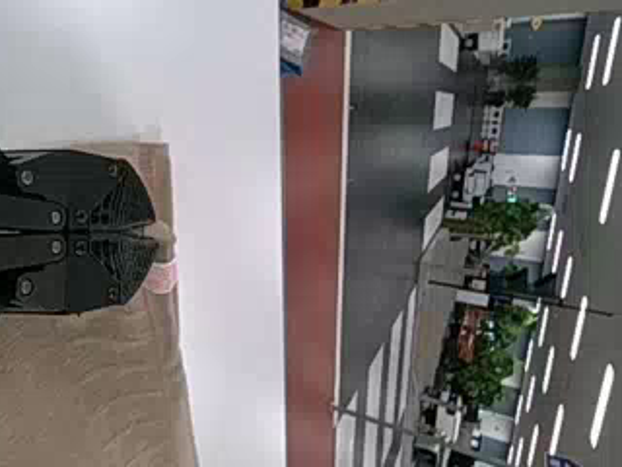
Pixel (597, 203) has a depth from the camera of 8.08 m.
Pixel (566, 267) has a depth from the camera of 10.05 m.
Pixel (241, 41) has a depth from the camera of 0.40 m.
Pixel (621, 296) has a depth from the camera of 5.93 m.
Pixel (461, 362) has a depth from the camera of 10.67 m.
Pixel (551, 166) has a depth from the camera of 13.92 m.
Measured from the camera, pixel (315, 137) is 2.61 m away.
